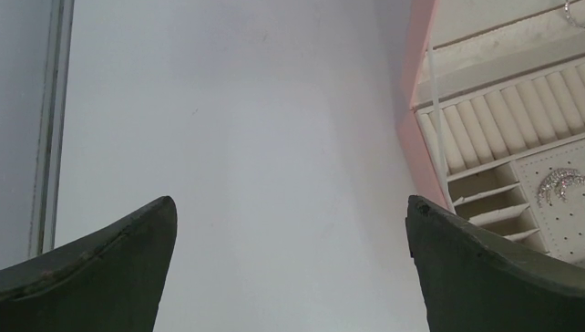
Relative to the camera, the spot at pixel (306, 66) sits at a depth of 44 centimetres.
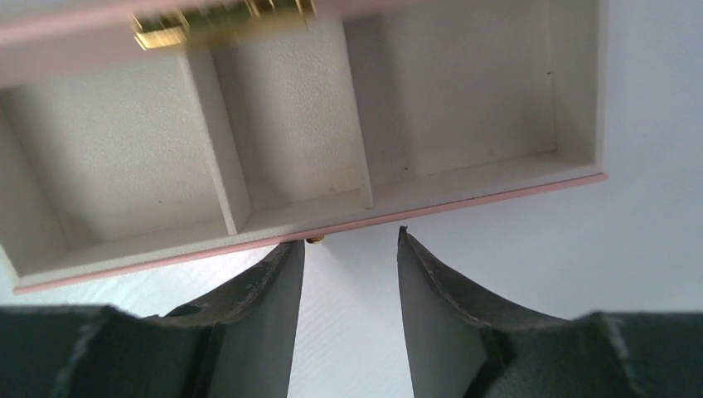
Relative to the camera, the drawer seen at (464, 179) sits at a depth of 14 centimetres.
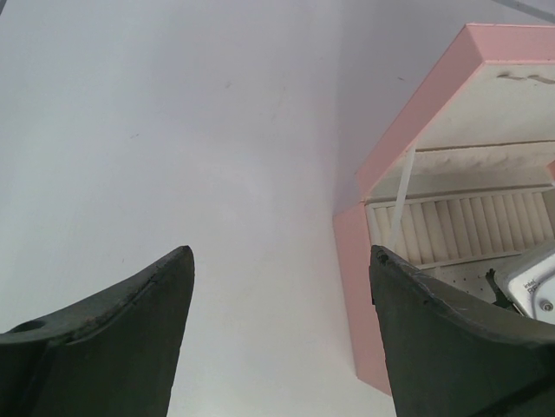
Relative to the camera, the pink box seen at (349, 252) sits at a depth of 38 centimetres.
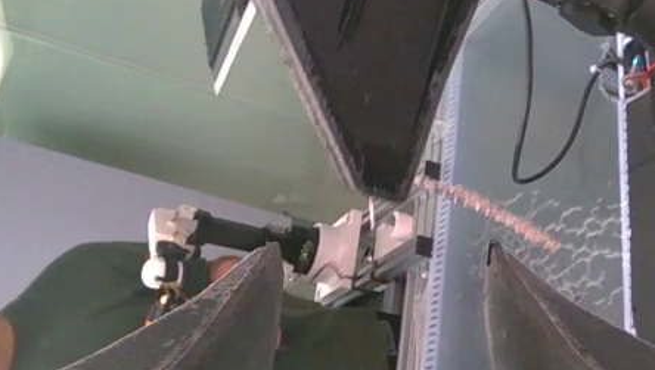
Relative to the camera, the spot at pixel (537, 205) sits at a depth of 67 centimetres.
